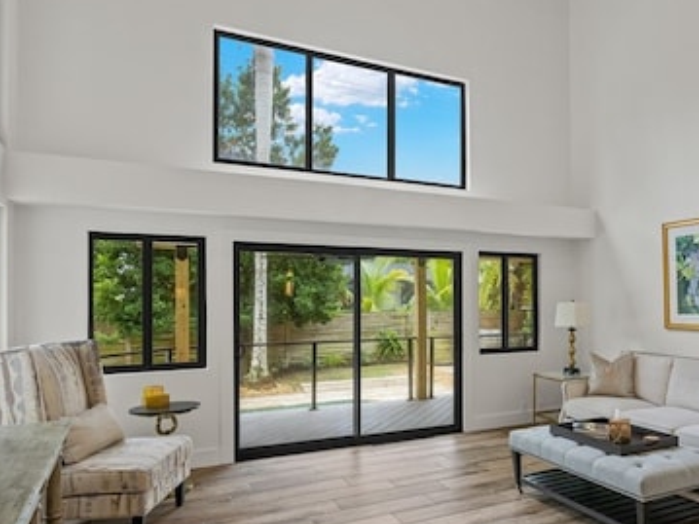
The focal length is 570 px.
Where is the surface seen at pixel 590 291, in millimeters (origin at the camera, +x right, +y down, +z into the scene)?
(2795, 332, 6208)

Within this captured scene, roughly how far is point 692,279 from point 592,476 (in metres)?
2.71

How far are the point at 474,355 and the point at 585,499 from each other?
8.63 feet

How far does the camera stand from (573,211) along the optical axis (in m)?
6.08

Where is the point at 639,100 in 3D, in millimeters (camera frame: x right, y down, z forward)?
(3041, -1695, 5684)

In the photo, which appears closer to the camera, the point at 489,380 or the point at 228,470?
the point at 228,470

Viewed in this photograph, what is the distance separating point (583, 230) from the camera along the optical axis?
6.08 metres

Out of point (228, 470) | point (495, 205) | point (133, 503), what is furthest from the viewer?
point (495, 205)

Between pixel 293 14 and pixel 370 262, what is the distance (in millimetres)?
2454

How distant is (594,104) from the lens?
6319 mm

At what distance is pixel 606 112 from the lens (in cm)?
613

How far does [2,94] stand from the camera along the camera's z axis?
4.76 meters

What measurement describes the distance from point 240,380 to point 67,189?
2008mm

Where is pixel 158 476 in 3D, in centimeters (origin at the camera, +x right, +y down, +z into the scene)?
(-110, 128, 355)

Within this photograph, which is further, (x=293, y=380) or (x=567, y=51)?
(x=567, y=51)

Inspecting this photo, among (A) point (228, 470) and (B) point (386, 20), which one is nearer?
(A) point (228, 470)

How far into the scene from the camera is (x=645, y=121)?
559 centimetres

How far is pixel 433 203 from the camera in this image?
18.3ft

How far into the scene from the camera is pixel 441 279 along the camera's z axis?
606 centimetres

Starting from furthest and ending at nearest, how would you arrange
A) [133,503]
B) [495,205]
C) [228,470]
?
[495,205] → [228,470] → [133,503]

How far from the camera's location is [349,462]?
4.89 metres

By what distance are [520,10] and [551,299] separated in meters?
3.37

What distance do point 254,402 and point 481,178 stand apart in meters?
3.35
